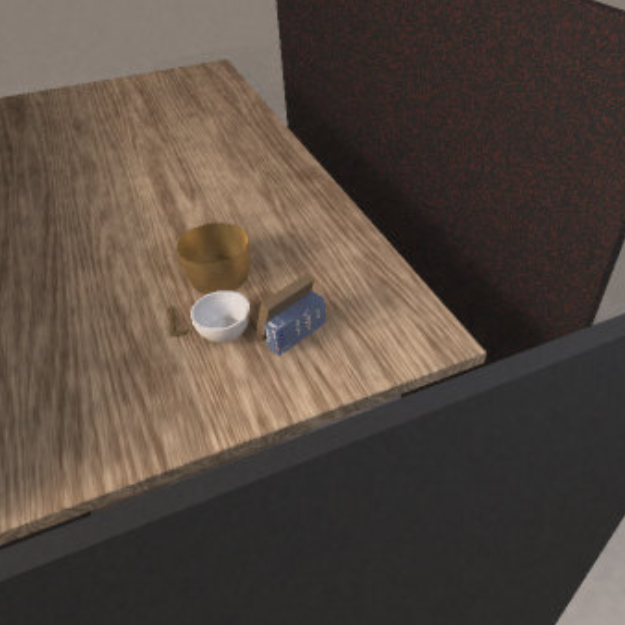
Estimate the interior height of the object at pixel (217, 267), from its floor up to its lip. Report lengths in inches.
3
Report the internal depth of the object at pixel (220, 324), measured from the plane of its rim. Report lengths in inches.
2
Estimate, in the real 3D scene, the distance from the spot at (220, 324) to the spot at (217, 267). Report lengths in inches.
4
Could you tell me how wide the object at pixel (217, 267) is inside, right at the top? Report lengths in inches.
5
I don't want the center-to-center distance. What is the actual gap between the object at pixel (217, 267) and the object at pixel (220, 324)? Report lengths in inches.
2
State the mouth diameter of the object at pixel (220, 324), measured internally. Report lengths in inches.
4
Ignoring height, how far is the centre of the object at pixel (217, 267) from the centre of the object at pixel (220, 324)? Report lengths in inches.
7
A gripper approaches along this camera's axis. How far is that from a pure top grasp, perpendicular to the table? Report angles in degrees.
48
